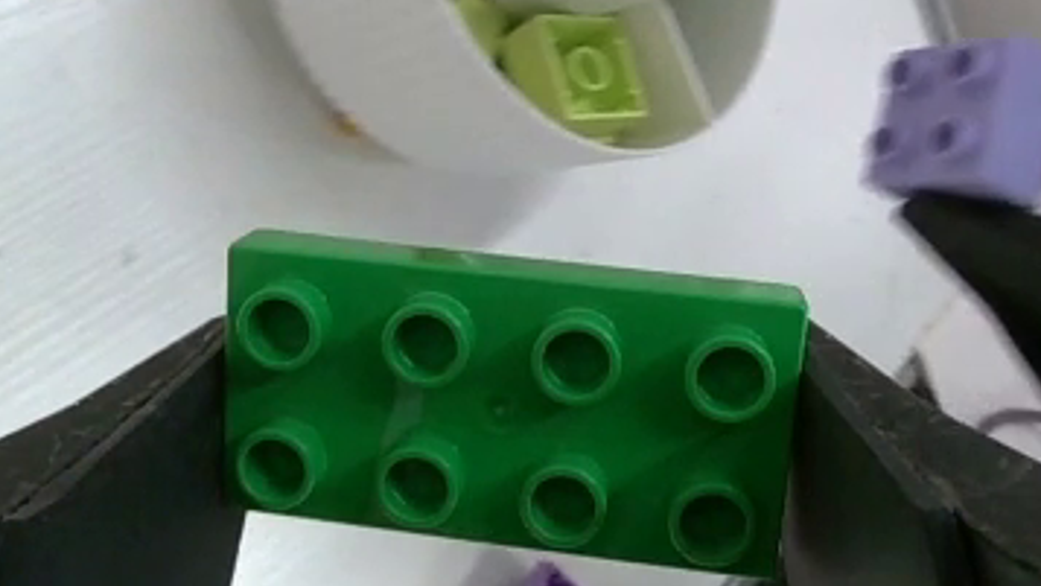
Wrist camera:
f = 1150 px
Along its longest axis, the green brick near (456, 392) measures 62 millimeters.
The span of the green brick near (456, 392) from edge to edge is 32 millimeters.
